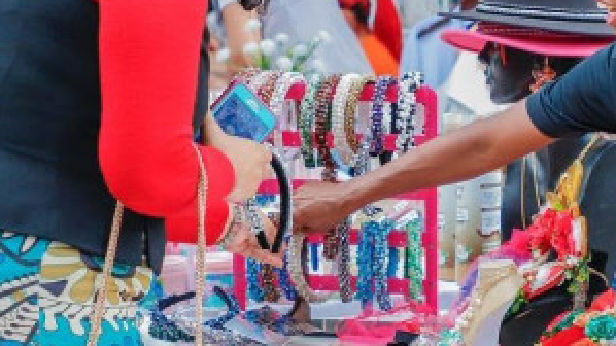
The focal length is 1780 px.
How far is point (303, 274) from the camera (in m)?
3.236
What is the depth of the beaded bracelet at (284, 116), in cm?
326.0
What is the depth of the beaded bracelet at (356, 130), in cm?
318.6
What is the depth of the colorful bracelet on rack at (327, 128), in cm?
319.9
